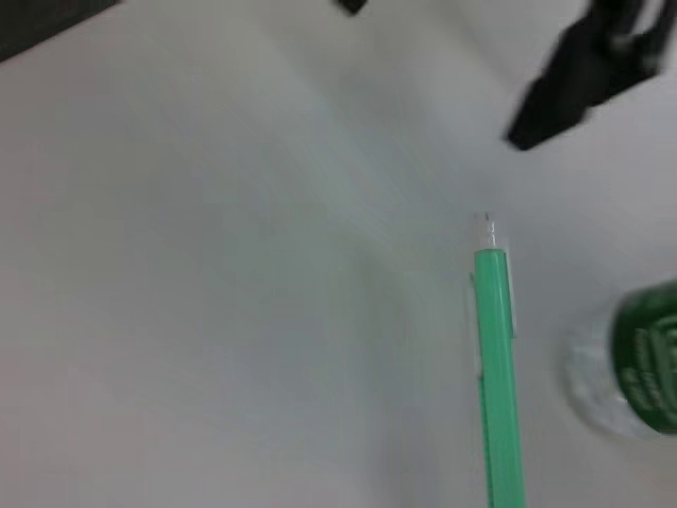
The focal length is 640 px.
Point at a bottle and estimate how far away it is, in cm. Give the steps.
Position in the image: (621, 355)
Edge pixels: (620, 298), (620, 434)
Span in the image = 434 − 298 = 136 px
Physical span ≈ 5.3 cm
Depth = focal length × physical span / span in the image = 640 × 5.3 / 136 = 24.9 cm
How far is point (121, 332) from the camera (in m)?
0.20
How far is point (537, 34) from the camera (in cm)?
32.2
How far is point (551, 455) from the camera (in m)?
0.26
